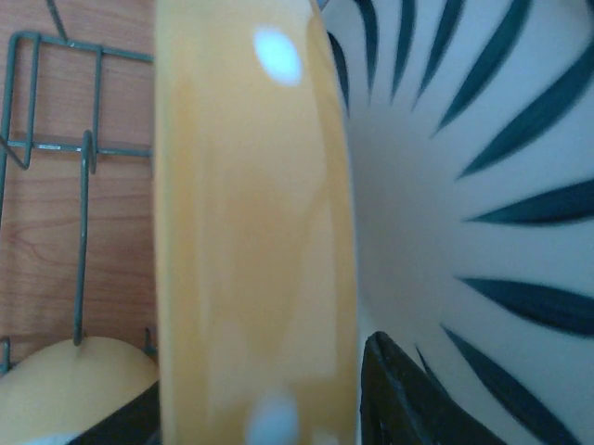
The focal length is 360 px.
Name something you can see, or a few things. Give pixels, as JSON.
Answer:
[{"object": "dotted orange-yellow plate", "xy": [251, 232]}, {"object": "striped plate", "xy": [464, 232]}]

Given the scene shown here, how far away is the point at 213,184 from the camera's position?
6.8cm

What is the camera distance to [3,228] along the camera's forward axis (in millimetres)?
182

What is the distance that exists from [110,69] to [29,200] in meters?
0.088

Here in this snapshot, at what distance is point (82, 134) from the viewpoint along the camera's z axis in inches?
7.94

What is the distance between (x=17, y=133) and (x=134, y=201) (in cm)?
6.7

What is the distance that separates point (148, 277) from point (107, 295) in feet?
0.074

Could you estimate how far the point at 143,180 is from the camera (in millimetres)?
212

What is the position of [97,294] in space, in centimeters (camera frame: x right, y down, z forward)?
(-10.8, 4.0, 19.5)

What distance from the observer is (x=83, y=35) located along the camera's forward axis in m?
0.209

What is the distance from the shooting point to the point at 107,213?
0.202 m

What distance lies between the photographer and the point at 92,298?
19.4cm

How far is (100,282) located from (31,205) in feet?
0.175

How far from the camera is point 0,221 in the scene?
0.594 feet

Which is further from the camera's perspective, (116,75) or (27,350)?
(116,75)

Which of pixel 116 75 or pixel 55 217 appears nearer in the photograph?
pixel 55 217

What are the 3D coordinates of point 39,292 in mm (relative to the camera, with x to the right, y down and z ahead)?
(-132, 37, 184)
